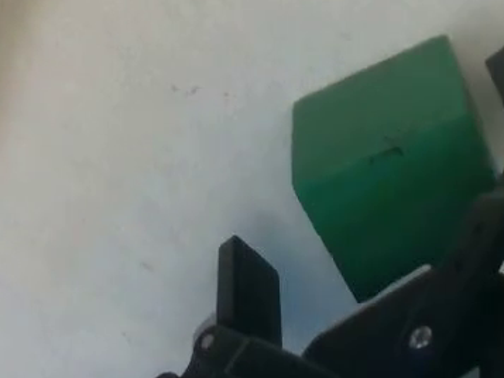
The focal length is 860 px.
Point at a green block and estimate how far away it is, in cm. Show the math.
Location: (394, 164)
Edges: (305, 211), (481, 131)
Span in pixels = √((481 - 305)² + (211 - 131)²) = 193 px
Actual span ≈ 5.0 cm
Depth = focal length · actual span / span in pixels = 860 · 5.0 / 193 = 22.3 cm
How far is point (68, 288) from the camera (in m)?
0.33
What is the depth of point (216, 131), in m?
0.28
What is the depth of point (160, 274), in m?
0.32
